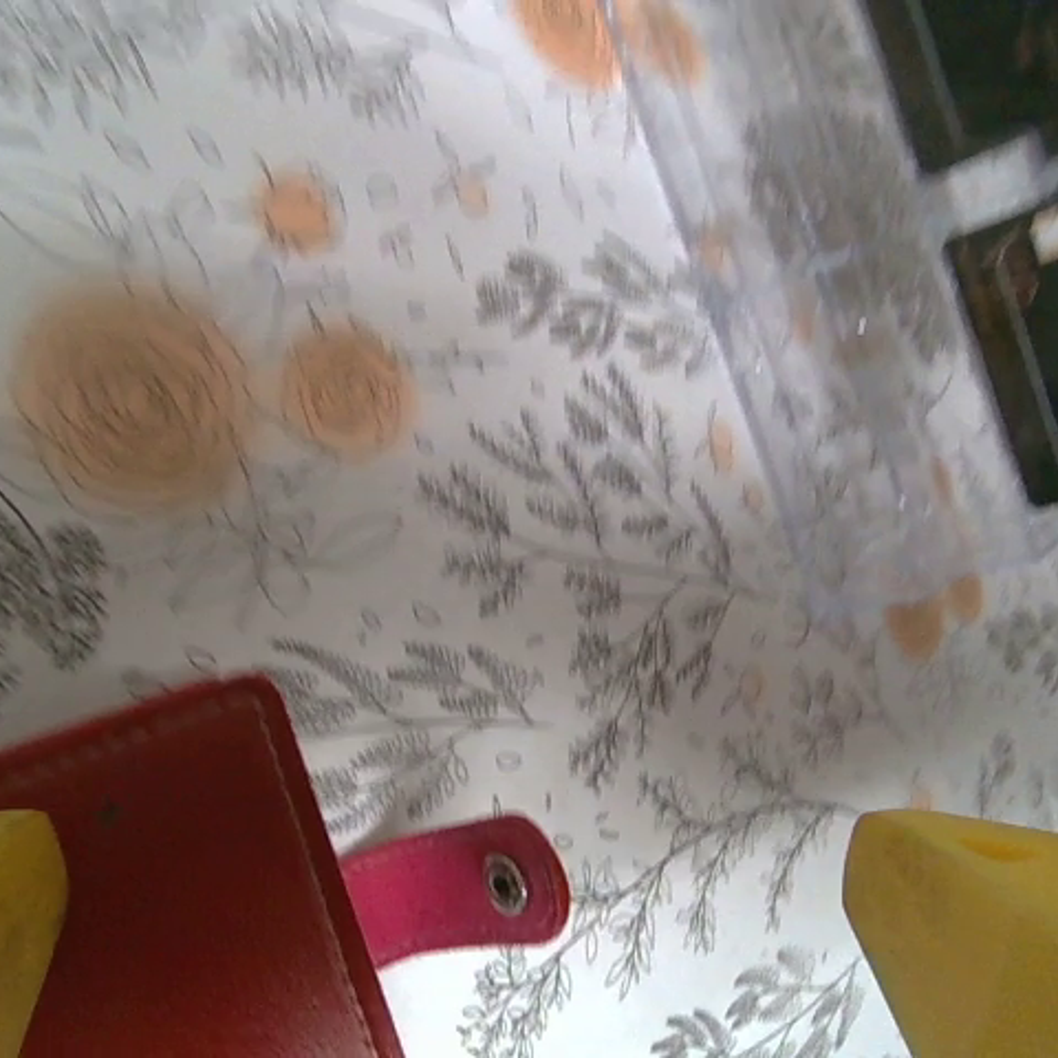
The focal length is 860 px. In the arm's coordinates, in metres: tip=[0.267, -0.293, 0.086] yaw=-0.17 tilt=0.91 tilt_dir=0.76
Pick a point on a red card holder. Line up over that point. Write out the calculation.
Red card holder: pixel (214, 937)
Spot straight below the gripper: (287, 813)
Offset right in the picture ≈ -0.011 m
Offset up in the picture ≈ -0.016 m
Picture right, in the arm's axes = (cos(yaw), sin(yaw)) = (cos(-0.17), sin(-0.17)) = (0.986, -0.169)
Picture up, in the arm's axes = (-sin(yaw), cos(yaw)) = (0.169, 0.986)
Move = offset right × picture right + offset up × picture up = -0.011 × (0.986, -0.169) + (-0.016) × (0.169, 0.986) = (-0.014, -0.014) m
Goal = tip + move = (0.267, -0.293) + (-0.014, -0.014) = (0.253, -0.307) m
Distance to move = √((-0.014)² + (-0.014)²) = 0.01980 m
Lined up before moving (within 0.02 m)? 0.01980 < 0.02, so yes
